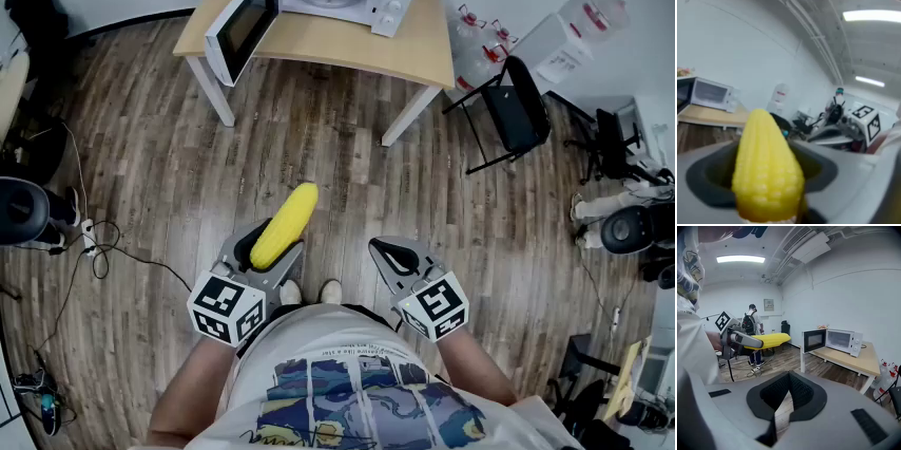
Query: Distance of the spot at (687, 67) from the lens? Reply in plain English.
Result: Measured from the camera, the spot at (687, 67) is 0.64 metres away.
Query: Check which of the spot at (700, 71) and the spot at (766, 99) is farther from the camera. Reply in plain English.
Result: Between the spot at (700, 71) and the spot at (766, 99), the object deeper in the scene is the spot at (766, 99).
Query: I'm wondering how far the spot at (745, 65) is from the spot at (742, 45). Reply in plain English.
Result: A straight line from the spot at (742, 45) to the spot at (745, 65) would be 0.36 metres long.
Query: Kindly provide the distance between the spot at (772, 98) and the spot at (766, 99). Reply in plain English.
Result: From the spot at (772, 98) to the spot at (766, 99) it is 0.16 metres.
Query: Tell me the distance from the viewpoint to the spot at (742, 45). Reply in plain English.
Result: The spot at (742, 45) has a depth from the camera of 1.14 metres.
Query: How distant is the spot at (792, 18) from the spot at (687, 67)? Reply in plain English.
Result: Measured in 3D, the distance from the spot at (687, 67) to the spot at (792, 18) is 2.64 metres.
Query: Tell me the distance from the viewpoint to the spot at (745, 65). Reply in plain English.
Result: The spot at (745, 65) lies at roughly 1.33 metres from the camera.
